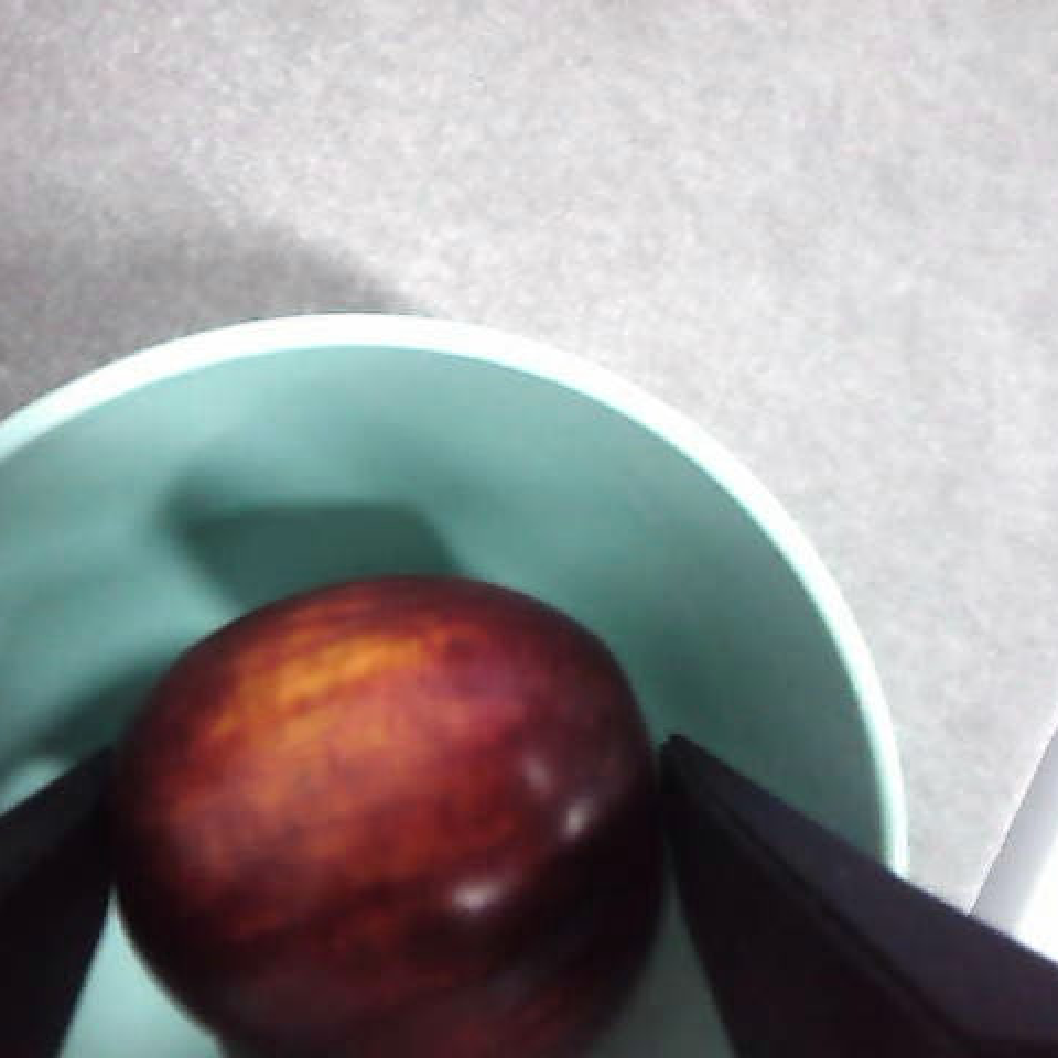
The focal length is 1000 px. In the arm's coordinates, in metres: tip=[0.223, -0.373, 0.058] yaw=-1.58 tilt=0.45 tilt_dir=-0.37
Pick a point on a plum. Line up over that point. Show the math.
Plum: at (386, 814)
Where the gripper would land: (406, 770)
Offset right in the image ≈ -0.007 m
Offset up in the image ≈ 0.002 m
Image right, in the arm's axes = (cos(yaw), sin(yaw)) = (cos(-1.58), sin(-1.58)) = (-0.009, -1.000)
Image up, in the arm's axes = (-sin(yaw), cos(yaw)) = (1.000, -0.009)
Move = offset right × image right + offset up × image up = -0.007 × (-0.009, -1.000) + 0.002 × (1.000, -0.009) = (0.002, 0.007) m
New position = tip + move = (0.223, -0.373) + (0.002, 0.007) = (0.225, -0.366) m
Distance to move = √(0.002² + 0.007²) = 0.007 m
Lined up before moving (within 0.02 m)? 0.007 < 0.02, so yes
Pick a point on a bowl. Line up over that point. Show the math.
Bowl: at (340, 355)
Where the gripper would land: (406, 770)
Offset right in the image ≈ -0.010 m
Offset up in the image ≈ 0.047 m
Image right, in the arm's axes = (cos(yaw), sin(yaw)) = (cos(-1.58), sin(-1.58)) = (-0.009, -1.000)
Image up, in the arm's axes = (-sin(yaw), cos(yaw)) = (1.000, -0.009)
Move = offset right × image right + offset up × image up = -0.010 × (-0.009, -1.000) + 0.047 × (1.000, -0.009) = (0.047, 0.010) m
New position = tip + move = (0.223, -0.373) + (0.047, 0.010) = (0.270, -0.363) m
Distance to move = √(0.047² + 0.010²) = 0.048 m
Lined up before moving (within 0.02 m)? 0.048 ≥ 0.02, so no
